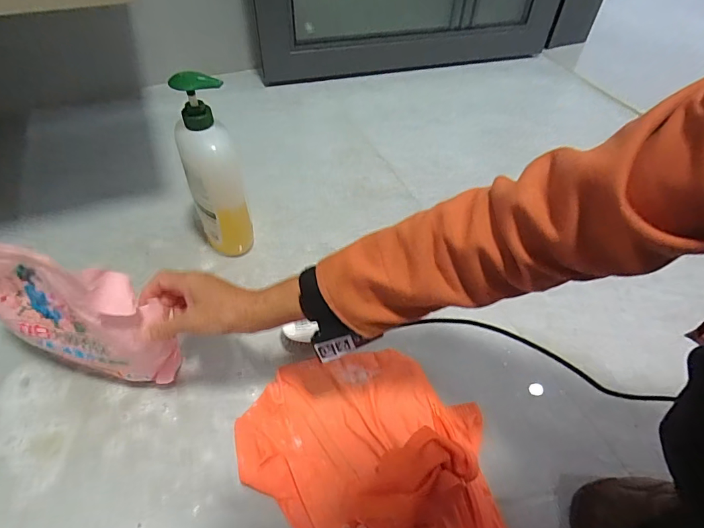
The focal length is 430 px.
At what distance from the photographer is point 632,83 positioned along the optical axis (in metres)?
1.875

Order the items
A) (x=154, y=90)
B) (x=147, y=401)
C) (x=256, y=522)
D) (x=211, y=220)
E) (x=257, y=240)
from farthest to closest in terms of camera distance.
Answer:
(x=154, y=90) > (x=257, y=240) > (x=211, y=220) > (x=147, y=401) > (x=256, y=522)

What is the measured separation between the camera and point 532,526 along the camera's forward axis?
0.429m

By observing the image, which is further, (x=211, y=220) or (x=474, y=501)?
(x=211, y=220)

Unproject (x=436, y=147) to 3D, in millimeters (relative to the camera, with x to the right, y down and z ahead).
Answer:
(162, -223, 819)

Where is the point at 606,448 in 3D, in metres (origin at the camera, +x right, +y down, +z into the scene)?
(0.291, 0.211, 0.486)

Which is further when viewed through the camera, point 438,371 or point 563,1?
point 563,1

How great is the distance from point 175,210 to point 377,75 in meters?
0.619

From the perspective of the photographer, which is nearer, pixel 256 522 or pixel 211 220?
pixel 256 522

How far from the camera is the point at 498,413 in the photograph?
21.17 inches

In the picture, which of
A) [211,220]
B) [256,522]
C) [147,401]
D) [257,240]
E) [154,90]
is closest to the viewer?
[256,522]

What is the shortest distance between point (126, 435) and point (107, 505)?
0.069 m

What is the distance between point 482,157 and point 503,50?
0.479 meters

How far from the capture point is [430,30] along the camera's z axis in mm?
1010

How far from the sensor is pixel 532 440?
1.672 feet

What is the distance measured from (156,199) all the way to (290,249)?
0.817 feet

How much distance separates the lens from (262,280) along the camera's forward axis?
2.165 feet

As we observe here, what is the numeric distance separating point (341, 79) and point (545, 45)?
56.4 cm

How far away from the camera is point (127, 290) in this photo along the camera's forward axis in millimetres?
391

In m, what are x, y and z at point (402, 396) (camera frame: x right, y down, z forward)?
(0.059, 0.155, 0.500)

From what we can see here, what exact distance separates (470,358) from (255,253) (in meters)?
0.356

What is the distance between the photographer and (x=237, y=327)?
0.395 metres

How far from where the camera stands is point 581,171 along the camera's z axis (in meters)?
0.249
